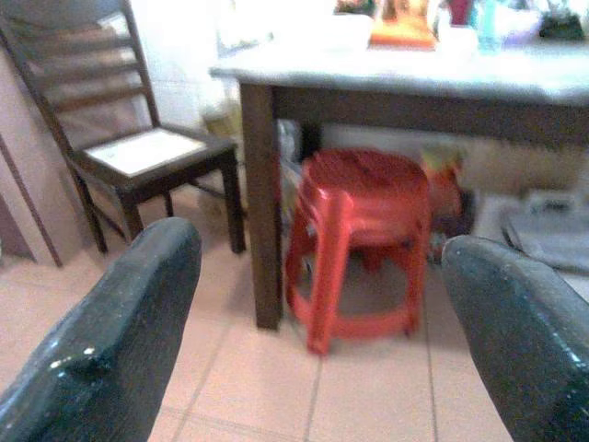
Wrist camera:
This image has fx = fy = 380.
Before I do anything, I need to know how wide the red plastic stool at (363, 198) is.
1. 74.2 centimeters
2. 8.4 centimeters
3. 17.4 centimeters
4. 35.9 centimeters
4.
